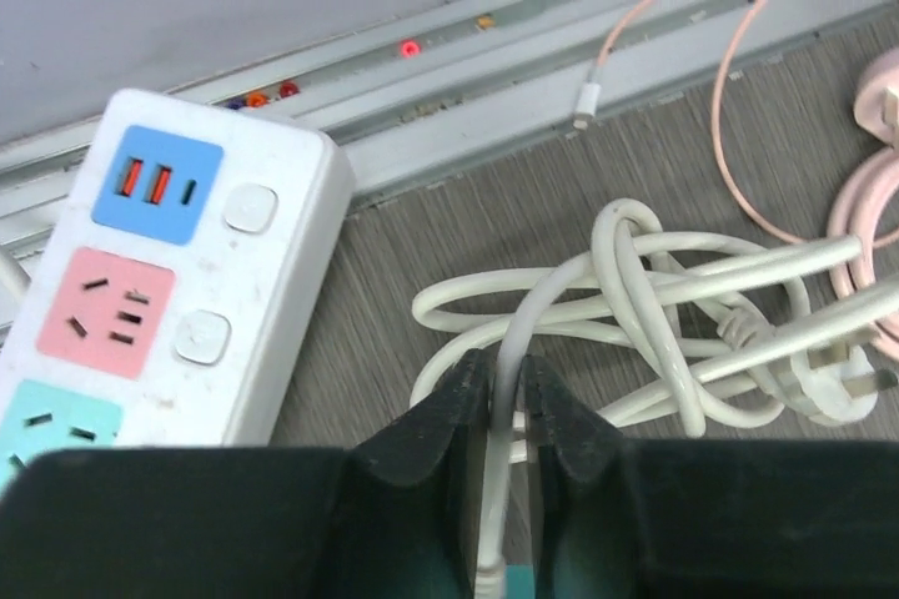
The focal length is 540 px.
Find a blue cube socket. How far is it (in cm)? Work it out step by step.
Location: (150, 202)
Edges: (139, 234), (175, 135)
Span in the image = √((175 − 139)² + (234 − 135)²) = 105 px
Real span ≈ 3.3 cm
Depth = focal length × real span ÷ span in the image = 540 × 3.3 ÷ 105 = 17.0 cm
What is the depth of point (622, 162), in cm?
22.5
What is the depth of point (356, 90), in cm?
21.5
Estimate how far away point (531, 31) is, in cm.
22.6
